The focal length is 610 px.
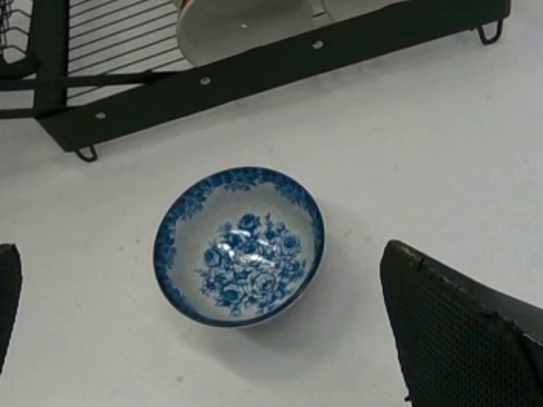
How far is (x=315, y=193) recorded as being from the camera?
18.90 inches

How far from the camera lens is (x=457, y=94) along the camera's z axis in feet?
1.620

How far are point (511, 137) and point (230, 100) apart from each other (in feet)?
0.726

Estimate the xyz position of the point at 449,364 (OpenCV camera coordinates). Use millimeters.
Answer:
(31, 29, 113)

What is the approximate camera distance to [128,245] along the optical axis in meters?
0.498

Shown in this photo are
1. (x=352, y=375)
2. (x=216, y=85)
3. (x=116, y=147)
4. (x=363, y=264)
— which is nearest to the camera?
(x=352, y=375)

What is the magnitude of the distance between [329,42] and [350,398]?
26.4 centimetres

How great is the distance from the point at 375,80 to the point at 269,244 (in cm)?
17.5

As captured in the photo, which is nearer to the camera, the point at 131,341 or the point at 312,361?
the point at 312,361

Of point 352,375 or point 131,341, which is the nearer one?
point 352,375

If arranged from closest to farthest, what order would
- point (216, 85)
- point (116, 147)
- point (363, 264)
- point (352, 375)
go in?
1. point (352, 375)
2. point (363, 264)
3. point (216, 85)
4. point (116, 147)

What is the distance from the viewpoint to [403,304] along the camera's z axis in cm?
13.8

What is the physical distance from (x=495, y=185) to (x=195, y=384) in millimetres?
254

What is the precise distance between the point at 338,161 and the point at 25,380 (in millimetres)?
298

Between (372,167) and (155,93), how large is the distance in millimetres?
186

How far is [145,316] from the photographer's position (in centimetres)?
46.1

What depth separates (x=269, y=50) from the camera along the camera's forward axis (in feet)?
1.562

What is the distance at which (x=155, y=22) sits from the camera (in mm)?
621

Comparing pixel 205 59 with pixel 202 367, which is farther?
pixel 205 59

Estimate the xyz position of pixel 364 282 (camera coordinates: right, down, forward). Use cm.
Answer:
(6.4, 5.5, 43.5)

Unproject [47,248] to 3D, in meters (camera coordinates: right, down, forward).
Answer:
(-0.197, 0.040, 0.516)

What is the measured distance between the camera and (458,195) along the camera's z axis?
0.451 meters

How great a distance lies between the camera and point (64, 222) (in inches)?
20.77
